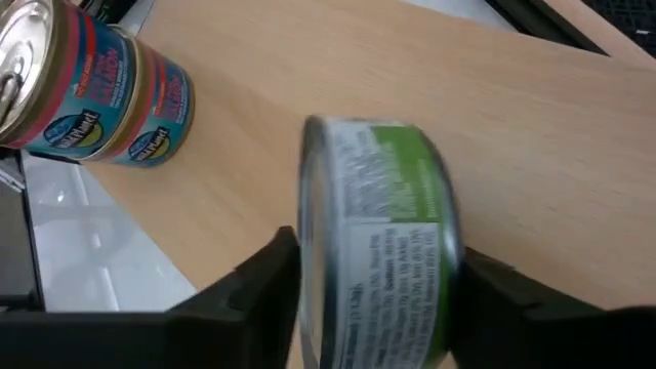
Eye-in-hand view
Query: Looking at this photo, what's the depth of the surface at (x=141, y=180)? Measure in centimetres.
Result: 23.6
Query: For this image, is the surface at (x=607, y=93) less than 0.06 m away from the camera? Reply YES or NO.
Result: NO.
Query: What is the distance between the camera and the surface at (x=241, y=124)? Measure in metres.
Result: 0.203
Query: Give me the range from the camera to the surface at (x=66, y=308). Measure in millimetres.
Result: 497
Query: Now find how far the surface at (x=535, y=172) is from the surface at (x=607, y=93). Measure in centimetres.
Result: 3.8
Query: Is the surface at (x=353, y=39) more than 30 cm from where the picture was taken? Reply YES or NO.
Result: NO.
